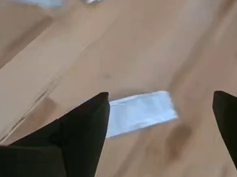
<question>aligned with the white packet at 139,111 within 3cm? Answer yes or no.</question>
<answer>No.</answer>
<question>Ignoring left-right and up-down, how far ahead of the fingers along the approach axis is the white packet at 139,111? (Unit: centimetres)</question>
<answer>6cm.</answer>
